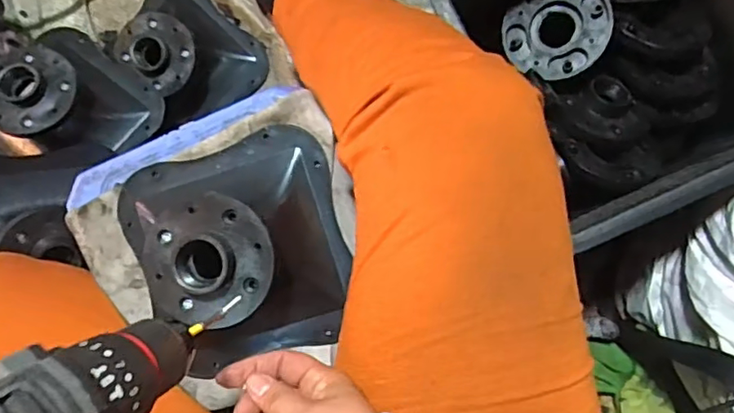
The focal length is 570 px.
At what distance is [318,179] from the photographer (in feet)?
1.582

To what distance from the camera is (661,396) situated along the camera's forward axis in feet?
2.244

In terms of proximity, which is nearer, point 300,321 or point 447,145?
point 447,145

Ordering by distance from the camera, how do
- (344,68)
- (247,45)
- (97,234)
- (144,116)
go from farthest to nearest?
(247,45), (144,116), (97,234), (344,68)

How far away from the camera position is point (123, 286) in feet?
1.656

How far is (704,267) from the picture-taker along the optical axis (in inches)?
20.80

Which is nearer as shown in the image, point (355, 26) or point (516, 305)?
point (516, 305)

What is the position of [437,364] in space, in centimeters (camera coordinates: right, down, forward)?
(4.4, 9.8, 35.0)

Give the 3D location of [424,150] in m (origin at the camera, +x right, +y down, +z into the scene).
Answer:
(0.037, -0.035, 0.363)

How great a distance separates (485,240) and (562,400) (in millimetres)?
112

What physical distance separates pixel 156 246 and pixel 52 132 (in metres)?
0.308

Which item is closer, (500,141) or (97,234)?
(500,141)

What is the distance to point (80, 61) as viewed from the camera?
69.4cm

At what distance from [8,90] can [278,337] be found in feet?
1.333

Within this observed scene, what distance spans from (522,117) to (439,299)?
4.91 inches

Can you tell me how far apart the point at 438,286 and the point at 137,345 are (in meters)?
0.172

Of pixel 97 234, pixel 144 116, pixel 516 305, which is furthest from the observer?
pixel 144 116

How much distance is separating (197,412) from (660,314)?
0.490 meters

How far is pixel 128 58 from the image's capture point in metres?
0.704

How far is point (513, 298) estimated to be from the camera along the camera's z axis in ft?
1.113

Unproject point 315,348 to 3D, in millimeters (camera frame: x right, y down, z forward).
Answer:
(-43, 121, 483)

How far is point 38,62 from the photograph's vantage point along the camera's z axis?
0.614 m

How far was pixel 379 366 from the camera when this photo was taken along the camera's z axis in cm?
37.5
